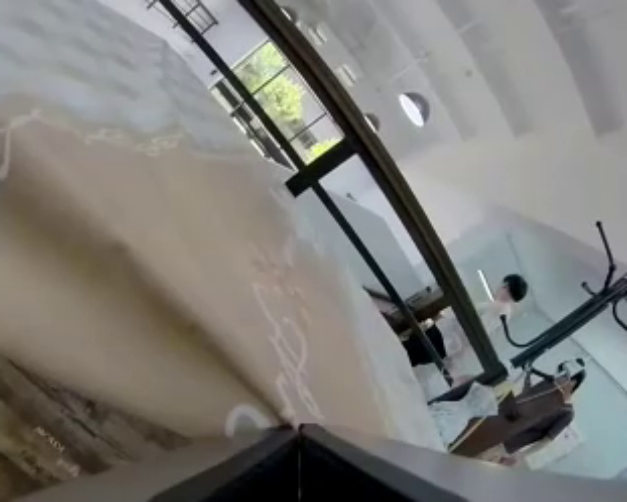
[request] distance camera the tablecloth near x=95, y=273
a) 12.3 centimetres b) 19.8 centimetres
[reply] a)
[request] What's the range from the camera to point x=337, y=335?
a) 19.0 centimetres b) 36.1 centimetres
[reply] b)
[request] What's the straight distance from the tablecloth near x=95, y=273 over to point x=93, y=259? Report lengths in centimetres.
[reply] 0.7 centimetres
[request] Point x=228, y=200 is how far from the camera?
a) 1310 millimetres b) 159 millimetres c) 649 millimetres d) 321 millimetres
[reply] d)
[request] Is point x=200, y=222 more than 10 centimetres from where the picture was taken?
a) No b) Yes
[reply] b)
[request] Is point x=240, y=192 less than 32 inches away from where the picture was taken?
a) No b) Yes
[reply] b)
